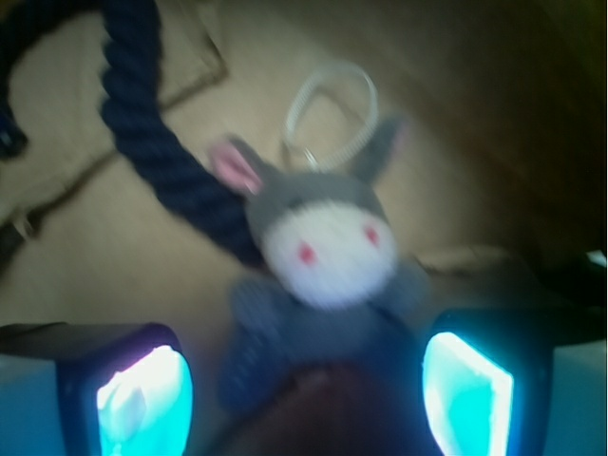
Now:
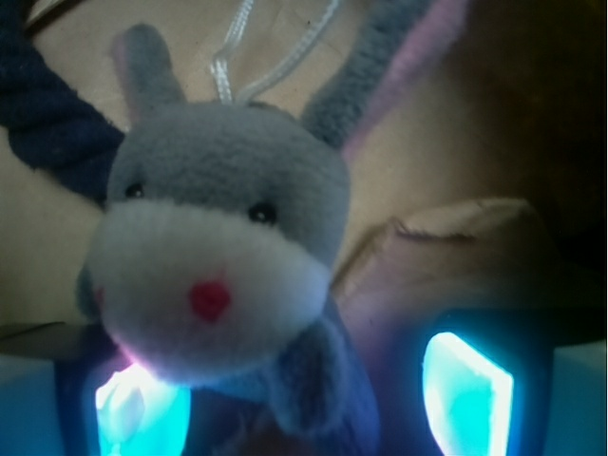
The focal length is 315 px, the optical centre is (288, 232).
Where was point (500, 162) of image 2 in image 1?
[494, 215]
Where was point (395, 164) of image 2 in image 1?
[414, 215]
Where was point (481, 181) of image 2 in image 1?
[479, 228]
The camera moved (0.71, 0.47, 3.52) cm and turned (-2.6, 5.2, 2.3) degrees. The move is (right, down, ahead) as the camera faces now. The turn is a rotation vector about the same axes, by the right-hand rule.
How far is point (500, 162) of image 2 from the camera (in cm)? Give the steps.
In image 1: (494, 215)
Lens distortion: too large to triangulate
Depth by eye: about 8.2 cm
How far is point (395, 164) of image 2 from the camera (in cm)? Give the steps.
In image 1: (414, 215)
Lens distortion: small
With the camera's turn undone = (414, 215) rotated by (2.6, -5.2, -2.3) degrees = (381, 197)
Parallax in y = 197 - 164 = 33 px
Pixels from centre = 197 - 232 = -35 px
Depth = (focal length * move down - pixels from centre * move ahead) / parallax = (315 * 0.47 - (-35) * 3.52) / 33 = (148.05 - (-123.2)) / 33 = 271.25 / 33 = 8.2 cm
